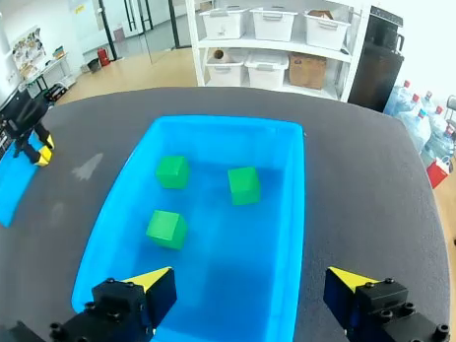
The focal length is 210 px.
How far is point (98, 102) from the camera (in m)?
0.399
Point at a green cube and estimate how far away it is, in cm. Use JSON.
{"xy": [243, 179], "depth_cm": 21.4}
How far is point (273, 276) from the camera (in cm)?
18.9
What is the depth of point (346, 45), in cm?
104.7
